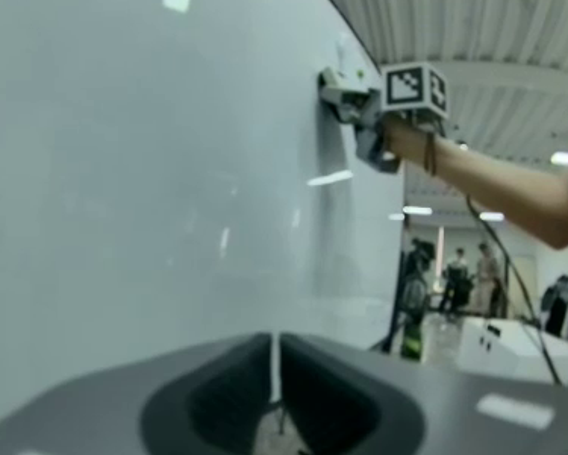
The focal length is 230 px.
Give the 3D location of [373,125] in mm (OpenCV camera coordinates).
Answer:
(131, -148, 304)

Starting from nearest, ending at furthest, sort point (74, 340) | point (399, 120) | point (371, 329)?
1. point (74, 340)
2. point (399, 120)
3. point (371, 329)

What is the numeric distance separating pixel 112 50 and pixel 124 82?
36 mm

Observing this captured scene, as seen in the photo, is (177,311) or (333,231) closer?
(177,311)

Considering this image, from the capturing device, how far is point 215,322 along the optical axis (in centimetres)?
25.2

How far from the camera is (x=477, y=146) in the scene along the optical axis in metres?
2.736

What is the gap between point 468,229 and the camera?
4098 mm

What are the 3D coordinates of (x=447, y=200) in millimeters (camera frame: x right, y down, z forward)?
(3312, -518, 4074)

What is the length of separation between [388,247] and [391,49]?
2017mm

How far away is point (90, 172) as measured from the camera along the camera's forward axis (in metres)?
0.153

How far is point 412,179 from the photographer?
13.310 feet

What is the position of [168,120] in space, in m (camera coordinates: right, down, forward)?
(-0.115, -0.107, 0.201)

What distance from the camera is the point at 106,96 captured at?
154 millimetres

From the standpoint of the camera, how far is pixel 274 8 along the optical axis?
299mm

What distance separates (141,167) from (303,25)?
1.373ft

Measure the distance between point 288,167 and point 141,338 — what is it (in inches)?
11.25

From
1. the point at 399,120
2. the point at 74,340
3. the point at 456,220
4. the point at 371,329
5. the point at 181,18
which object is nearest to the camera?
the point at 74,340

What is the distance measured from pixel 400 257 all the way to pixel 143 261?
87.6cm

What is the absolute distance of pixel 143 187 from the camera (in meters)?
0.189

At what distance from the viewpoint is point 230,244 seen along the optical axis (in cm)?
26.4

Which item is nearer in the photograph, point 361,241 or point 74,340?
point 74,340

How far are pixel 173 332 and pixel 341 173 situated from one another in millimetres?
401

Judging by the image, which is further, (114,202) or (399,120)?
(399,120)
